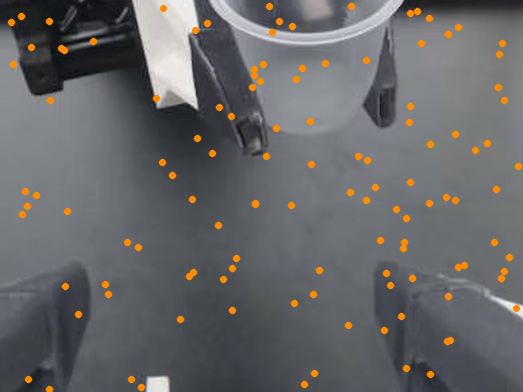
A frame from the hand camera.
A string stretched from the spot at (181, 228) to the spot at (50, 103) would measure 0.13 m.
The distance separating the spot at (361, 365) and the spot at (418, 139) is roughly 0.15 m.
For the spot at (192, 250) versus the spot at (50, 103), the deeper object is the spot at (50, 103).
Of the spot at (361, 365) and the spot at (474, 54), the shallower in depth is the spot at (361, 365).
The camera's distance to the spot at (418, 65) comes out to 0.50 m.
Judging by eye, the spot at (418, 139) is 0.45 m from the camera.
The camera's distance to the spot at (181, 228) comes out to 0.40 m.
